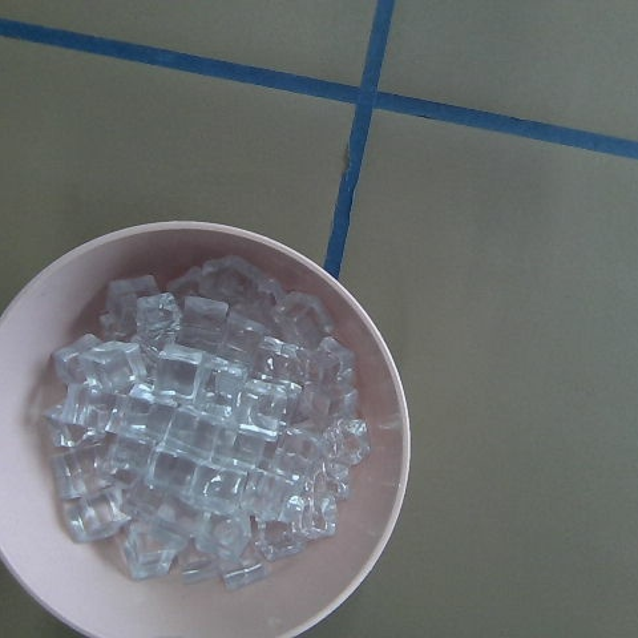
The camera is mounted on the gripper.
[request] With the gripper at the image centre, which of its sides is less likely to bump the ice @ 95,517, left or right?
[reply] right
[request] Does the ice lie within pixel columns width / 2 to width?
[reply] no
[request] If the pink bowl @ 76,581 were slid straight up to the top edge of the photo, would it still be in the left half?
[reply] yes
